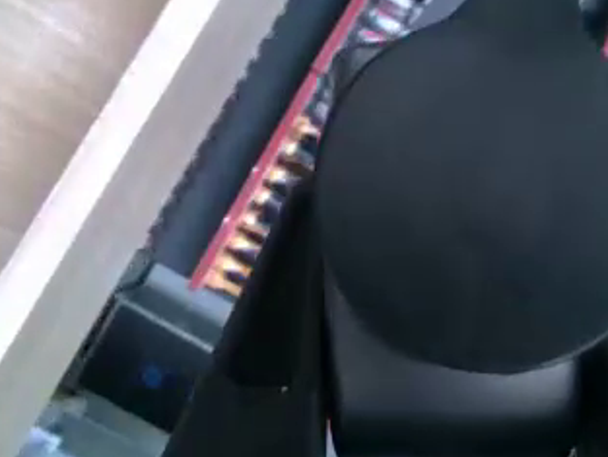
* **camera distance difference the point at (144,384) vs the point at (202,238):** 313.2 cm
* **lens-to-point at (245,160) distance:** 230.0 cm
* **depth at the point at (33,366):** 47.6 cm
